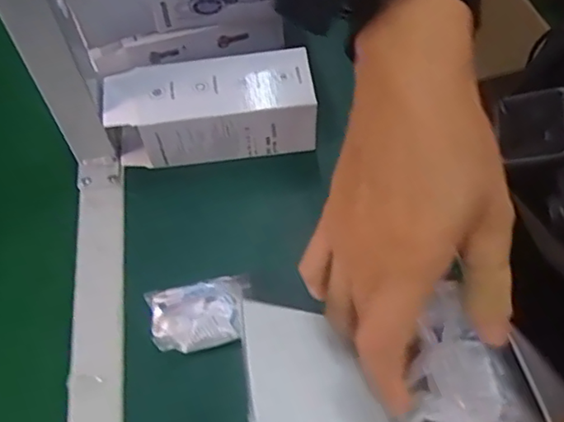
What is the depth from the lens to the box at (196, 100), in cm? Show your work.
Opposite edges: (103, 123), (315, 97)
Real size across the line of sight ≈ 20.5 cm
Size in pixels = √((315 - 103)² + (123 - 97)²) = 214 px
Focal length ≈ 600 px
Depth = focal length · real size / size in pixels = 600 · 20.5 / 214 = 57.5 cm
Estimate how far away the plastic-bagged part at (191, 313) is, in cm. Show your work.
Opposite edges: (148, 305), (250, 284)
Real size across the line of sight ≈ 8.5 cm
Size in pixels = √((250 - 148)² + (305 - 284)²) = 104 px
Depth = focal length · real size / size in pixels = 600 · 8.5 / 104 = 49.0 cm
